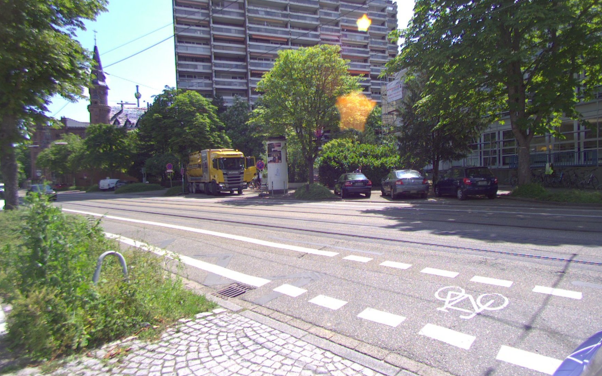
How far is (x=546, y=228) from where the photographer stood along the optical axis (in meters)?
7.30

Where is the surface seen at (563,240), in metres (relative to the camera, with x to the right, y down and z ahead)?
(4.74, 0.92, 6.17)

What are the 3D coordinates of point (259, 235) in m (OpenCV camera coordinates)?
(-1.02, 1.10, 8.33)

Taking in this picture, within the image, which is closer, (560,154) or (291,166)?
(560,154)

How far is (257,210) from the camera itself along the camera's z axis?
13.6 metres

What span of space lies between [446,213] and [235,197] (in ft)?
51.0

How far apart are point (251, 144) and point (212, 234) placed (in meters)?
37.3

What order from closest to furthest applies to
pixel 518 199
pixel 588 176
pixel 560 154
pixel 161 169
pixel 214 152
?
pixel 518 199 → pixel 588 176 → pixel 560 154 → pixel 214 152 → pixel 161 169

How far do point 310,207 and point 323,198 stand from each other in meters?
5.68

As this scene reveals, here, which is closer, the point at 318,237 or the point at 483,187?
the point at 318,237

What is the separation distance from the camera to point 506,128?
2865 centimetres

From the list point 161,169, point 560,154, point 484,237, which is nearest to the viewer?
point 484,237

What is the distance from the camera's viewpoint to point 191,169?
34.6m

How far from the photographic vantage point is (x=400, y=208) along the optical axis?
40.6 feet

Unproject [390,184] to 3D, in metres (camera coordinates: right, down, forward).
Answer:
(4.73, -0.16, 17.95)

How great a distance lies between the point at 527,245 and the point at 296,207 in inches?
364

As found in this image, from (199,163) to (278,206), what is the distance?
740 inches

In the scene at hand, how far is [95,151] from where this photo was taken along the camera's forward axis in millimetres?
52872

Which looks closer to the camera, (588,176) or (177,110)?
(588,176)

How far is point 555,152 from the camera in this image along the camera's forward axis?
75.4ft

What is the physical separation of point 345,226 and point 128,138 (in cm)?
6073

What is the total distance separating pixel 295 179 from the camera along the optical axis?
31842 millimetres

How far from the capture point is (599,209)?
401 inches
